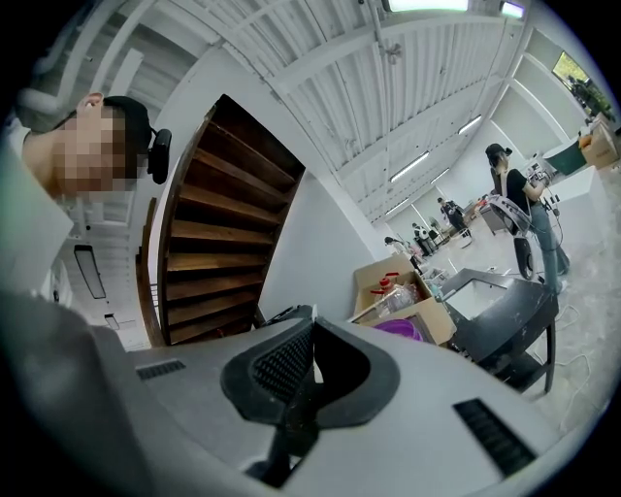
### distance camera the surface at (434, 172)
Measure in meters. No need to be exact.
4.1 meters.

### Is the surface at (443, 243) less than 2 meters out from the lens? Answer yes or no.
No.

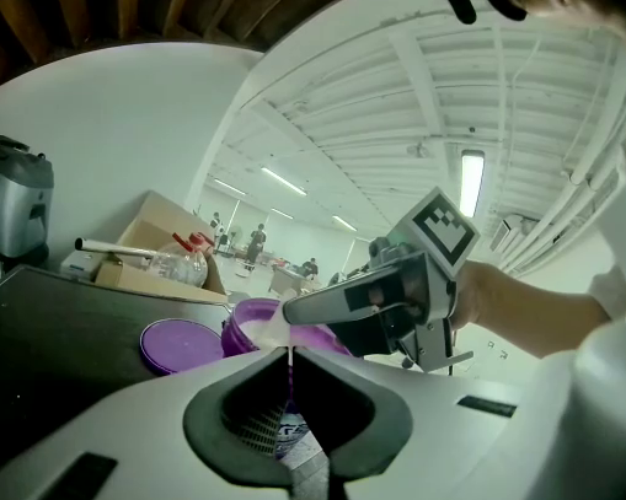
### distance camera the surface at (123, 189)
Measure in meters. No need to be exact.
0.8 meters.

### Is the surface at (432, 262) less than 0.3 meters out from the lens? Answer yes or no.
Yes.

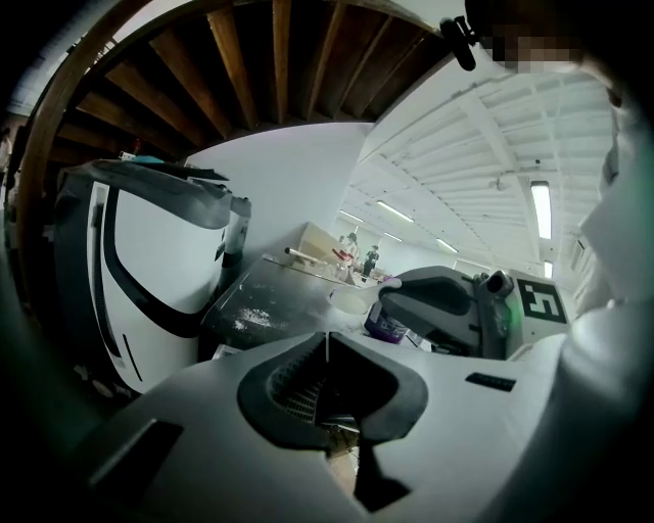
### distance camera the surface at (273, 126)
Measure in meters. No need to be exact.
1.2 meters.

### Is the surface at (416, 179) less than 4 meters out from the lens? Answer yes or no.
Yes.

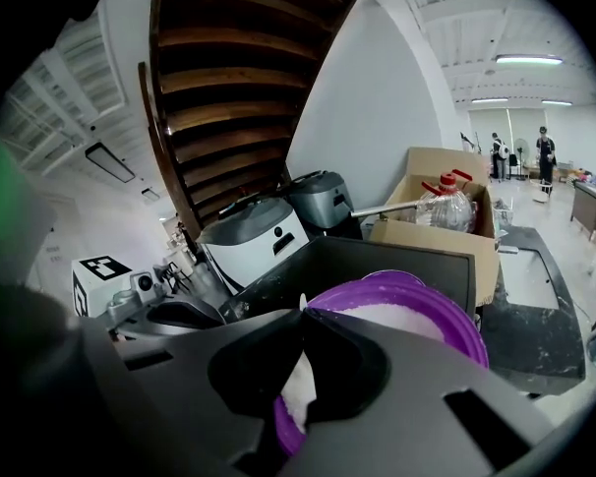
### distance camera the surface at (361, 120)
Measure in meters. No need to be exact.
1.0 meters.

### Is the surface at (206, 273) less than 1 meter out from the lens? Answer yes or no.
No.

